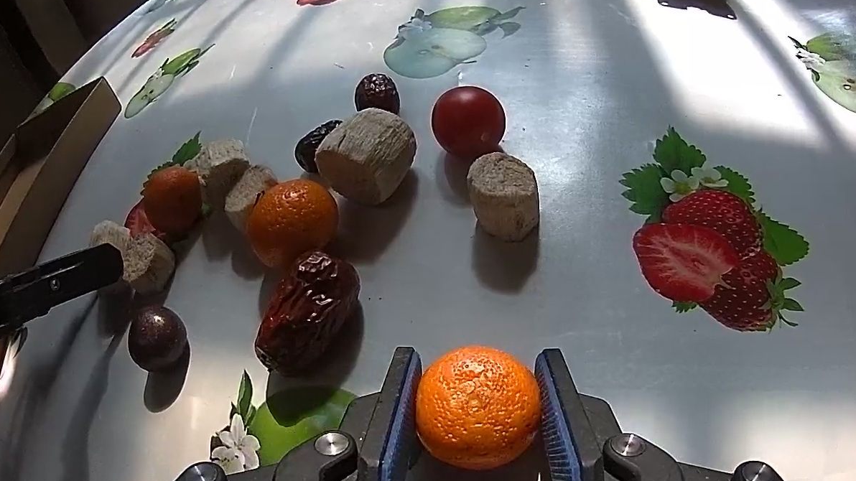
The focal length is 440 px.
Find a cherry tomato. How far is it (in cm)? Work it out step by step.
Position in the image: (468, 120)
Opposite edges: (434, 134), (503, 109)
Size in the image = √((503 - 434)² + (134 - 109)²) = 73 px
Actual size ≈ 2.9 cm
Depth = focal length × actual size / size in the image = 440 × 2.9 / 73 = 17.5 cm
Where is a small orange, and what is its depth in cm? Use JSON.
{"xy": [479, 407], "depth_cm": 9.8}
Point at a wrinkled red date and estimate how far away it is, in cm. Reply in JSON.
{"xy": [309, 301], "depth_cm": 12.9}
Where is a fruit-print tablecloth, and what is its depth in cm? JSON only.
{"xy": [696, 95], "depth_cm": 19.3}
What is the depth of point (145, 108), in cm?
27.8
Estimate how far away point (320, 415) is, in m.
0.129
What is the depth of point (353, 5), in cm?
30.1
